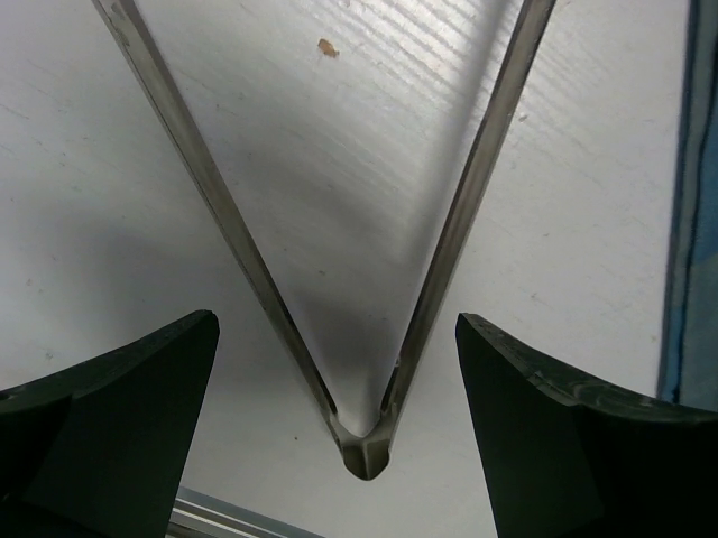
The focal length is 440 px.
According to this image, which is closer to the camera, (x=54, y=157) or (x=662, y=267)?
(x=54, y=157)

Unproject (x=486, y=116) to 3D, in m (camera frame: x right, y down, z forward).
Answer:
(0.047, -0.054, 0.152)

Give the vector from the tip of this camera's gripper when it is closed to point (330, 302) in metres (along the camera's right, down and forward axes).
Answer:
(-0.003, -0.005, 0.030)

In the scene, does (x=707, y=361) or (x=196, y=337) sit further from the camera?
(x=707, y=361)

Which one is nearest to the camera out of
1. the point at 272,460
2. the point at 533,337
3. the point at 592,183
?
the point at 592,183

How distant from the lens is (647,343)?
7.83 inches

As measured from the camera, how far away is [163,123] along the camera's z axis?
14.6cm

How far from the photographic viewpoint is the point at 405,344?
191mm

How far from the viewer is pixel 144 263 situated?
6.60 inches

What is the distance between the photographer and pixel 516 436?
0.10m

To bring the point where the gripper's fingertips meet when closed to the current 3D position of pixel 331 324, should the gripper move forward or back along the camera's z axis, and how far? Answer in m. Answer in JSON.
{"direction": "forward", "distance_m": 0.035}

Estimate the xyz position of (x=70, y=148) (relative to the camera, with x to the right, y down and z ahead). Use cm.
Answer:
(-9.5, -4.2, 14.8)

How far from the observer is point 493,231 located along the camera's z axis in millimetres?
171

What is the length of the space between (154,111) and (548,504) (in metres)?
0.15

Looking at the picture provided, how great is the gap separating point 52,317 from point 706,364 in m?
0.29

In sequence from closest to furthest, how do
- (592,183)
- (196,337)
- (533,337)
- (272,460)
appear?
(196,337) → (592,183) → (533,337) → (272,460)

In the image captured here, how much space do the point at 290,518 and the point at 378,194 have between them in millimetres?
182

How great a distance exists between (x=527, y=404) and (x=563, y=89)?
0.11m

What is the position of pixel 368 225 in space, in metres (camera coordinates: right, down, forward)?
(0.007, -0.018, 0.167)

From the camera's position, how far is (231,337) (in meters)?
0.18

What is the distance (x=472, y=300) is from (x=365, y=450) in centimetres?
9.3

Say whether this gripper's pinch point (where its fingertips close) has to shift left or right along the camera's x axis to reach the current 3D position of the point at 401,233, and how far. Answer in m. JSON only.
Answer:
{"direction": "right", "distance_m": 0.025}

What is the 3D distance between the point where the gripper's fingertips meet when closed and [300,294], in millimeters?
33

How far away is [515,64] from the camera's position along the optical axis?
0.14m

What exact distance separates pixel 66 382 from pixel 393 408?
14.8 cm

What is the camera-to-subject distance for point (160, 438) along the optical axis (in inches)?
4.29

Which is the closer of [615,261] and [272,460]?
[615,261]
